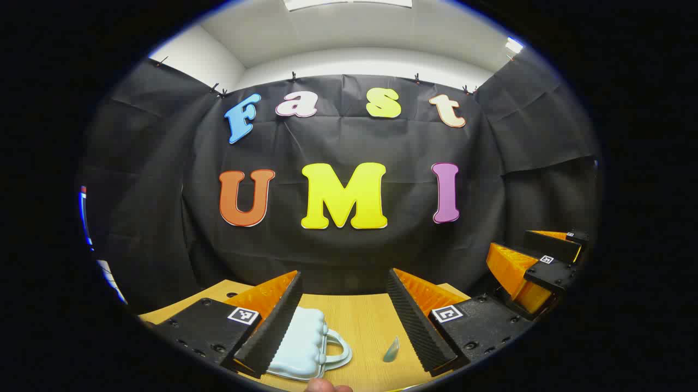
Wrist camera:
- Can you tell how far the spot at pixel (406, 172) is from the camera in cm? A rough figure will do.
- 66 cm
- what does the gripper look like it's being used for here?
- handling the things on the table
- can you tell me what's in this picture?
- a fisheye view of a gripper with black and orange jaws over a wooden table holding a pale blue item with a handle, with colourful letters spelling "fast umi" on a black cloth backdrop.
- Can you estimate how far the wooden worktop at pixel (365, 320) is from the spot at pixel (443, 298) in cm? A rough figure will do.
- 56 cm
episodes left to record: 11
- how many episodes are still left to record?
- 11 episodes
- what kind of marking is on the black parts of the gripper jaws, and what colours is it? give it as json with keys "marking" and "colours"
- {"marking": "square printed tag", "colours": ["black", "white"]}
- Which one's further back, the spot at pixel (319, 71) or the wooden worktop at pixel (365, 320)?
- The spot at pixel (319, 71)
